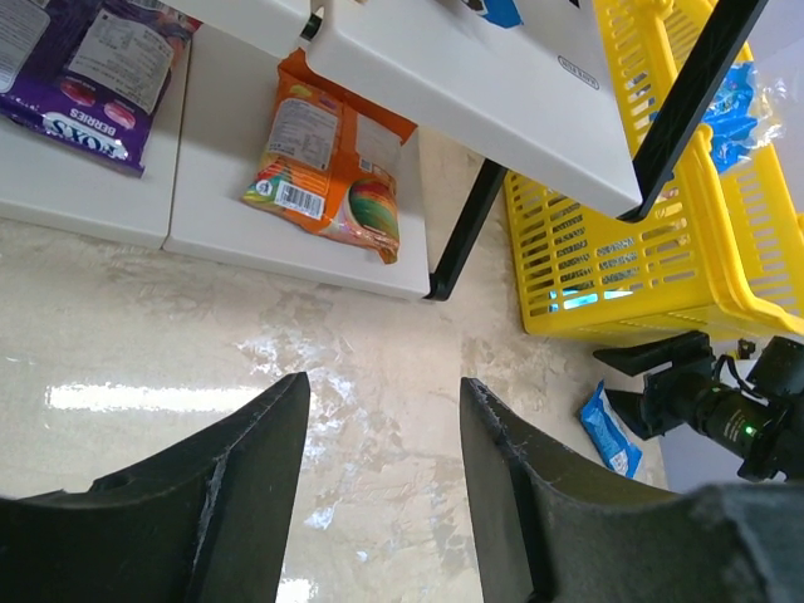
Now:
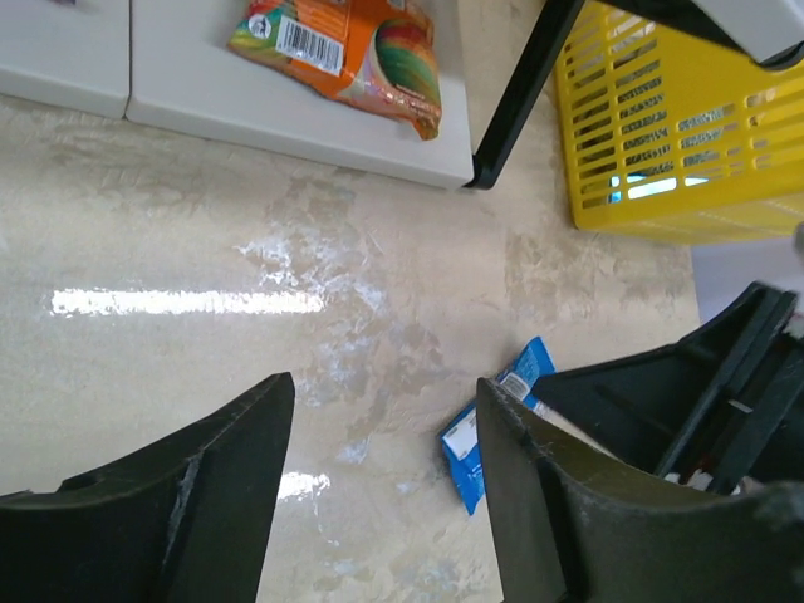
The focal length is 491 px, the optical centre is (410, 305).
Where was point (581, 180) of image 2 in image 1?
[528, 293]
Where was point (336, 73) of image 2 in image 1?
[318, 217]
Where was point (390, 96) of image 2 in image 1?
[358, 233]
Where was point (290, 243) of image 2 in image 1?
[278, 341]
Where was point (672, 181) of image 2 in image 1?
[595, 295]
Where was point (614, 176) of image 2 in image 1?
[552, 290]
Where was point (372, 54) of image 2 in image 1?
[346, 204]
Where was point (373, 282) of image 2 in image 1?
[344, 374]
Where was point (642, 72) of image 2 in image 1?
[569, 210]
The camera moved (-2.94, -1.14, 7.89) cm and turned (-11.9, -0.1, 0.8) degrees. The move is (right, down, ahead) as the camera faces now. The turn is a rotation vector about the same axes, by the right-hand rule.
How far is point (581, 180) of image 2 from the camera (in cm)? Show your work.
Match in image 1: (528, 293)
Lens distortion: small
Corrected for the turn = (528, 293) rotated by (11.9, 0.1, -0.8) degrees = (531, 187)
Parallax in x = 531 − 581 = -50 px
Pixels from centre = 531 − 410 = 121 px
Depth = (focal length × move right − pixels from centre × move ahead) / parallax = (491 × (-2.94) − 121 × 7.89) / (-50) = (-1443.54 − 954.69) / (-50) = -2398.23 / (-50) = 48.0 cm
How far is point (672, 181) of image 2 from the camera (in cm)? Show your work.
Match in image 1: (595, 295)
Lens distortion: small
Corrected for the turn = (595, 295) rotated by (11.9, 0.1, -0.8) degrees = (600, 188)
Parallax in x = 600 − 672 = -72 px
Pixels from centre = 600 − 410 = 190 px
Depth = (focal length × move right − pixels from centre × move ahead) / parallax = (491 × (-2.94) − 190 × 7.89) / (-72) = (-1443.54 − 1499.1) / (-72) = -2942.64 / (-72) = 40.9 cm
